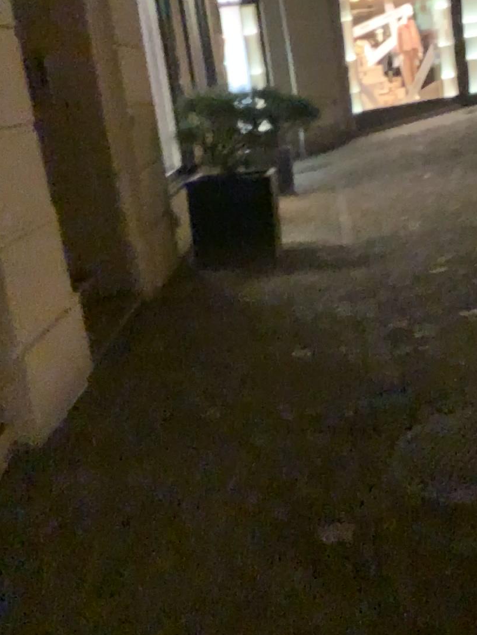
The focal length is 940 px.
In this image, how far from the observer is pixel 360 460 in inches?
116

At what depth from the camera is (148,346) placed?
4461 millimetres

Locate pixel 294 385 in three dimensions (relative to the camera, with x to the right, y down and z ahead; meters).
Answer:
(0.22, 0.26, 3.67)

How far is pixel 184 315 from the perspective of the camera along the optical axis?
4.95 metres

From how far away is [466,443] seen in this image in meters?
2.93

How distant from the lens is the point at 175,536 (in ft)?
8.58

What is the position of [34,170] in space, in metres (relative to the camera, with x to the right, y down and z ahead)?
(-0.81, -0.58, 3.74)

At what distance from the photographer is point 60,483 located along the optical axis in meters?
3.02

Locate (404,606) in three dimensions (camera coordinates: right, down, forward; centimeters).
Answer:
(38, 65, 219)

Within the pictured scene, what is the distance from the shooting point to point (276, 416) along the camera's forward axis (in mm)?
3379

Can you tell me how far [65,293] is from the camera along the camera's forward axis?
12.6ft

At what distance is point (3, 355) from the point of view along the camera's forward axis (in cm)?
336
